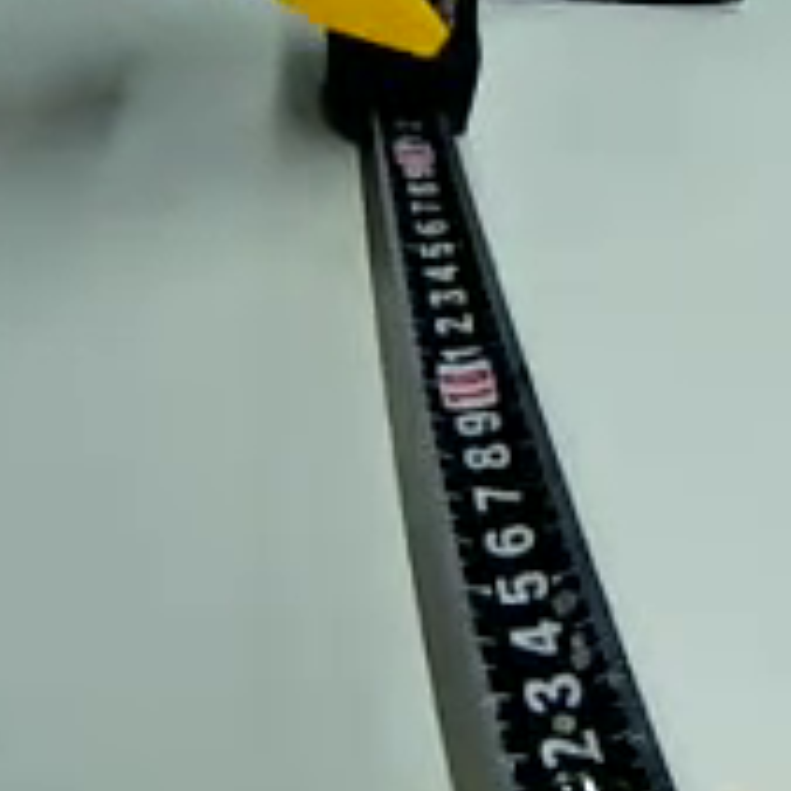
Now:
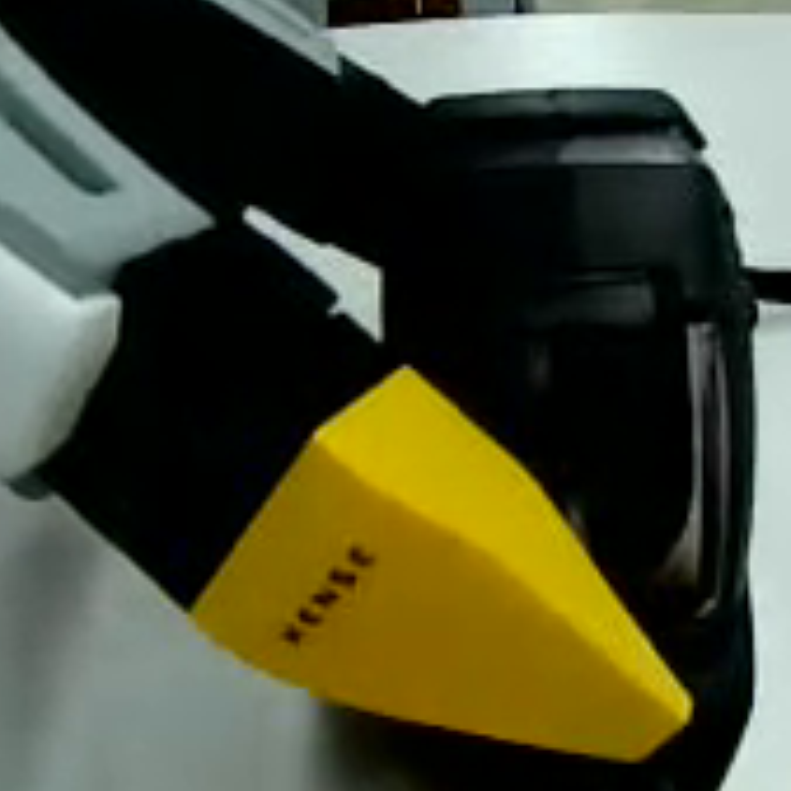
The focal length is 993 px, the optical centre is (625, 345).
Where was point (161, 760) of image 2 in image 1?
[184, 144]
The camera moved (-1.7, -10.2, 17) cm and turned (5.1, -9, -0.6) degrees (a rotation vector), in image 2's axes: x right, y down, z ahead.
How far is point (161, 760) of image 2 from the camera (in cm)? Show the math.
In image 1: (184, 144)
Lens distortion: too large to triangulate
Depth ≈ 13.3 cm
